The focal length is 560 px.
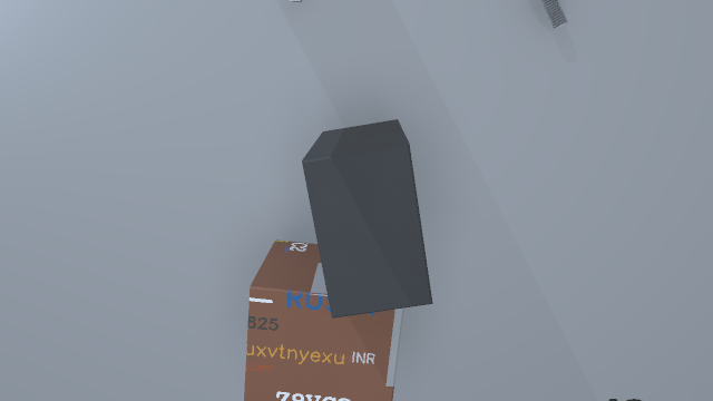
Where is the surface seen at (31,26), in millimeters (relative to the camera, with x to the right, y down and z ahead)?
(-175, -94, 301)

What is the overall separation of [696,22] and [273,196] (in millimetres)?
244

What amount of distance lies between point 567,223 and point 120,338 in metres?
0.275

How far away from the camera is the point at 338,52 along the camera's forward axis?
301mm

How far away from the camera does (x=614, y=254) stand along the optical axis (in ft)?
1.061

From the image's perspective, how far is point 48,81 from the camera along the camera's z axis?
30.8 centimetres

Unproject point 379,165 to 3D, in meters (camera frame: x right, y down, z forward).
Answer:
(0.009, -0.013, 0.215)

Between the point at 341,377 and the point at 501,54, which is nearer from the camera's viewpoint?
the point at 341,377

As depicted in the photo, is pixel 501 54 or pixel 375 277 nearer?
pixel 375 277

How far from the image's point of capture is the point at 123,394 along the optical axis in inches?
13.90

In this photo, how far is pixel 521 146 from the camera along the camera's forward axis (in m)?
0.310

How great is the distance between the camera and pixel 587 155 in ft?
1.018

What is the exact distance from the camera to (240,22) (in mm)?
298

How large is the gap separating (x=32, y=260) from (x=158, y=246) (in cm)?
7.7

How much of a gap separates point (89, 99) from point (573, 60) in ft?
0.865

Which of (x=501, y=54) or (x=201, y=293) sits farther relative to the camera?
(x=201, y=293)

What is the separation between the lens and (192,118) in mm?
311

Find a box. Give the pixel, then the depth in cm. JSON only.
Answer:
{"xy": [367, 219], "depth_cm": 22.0}
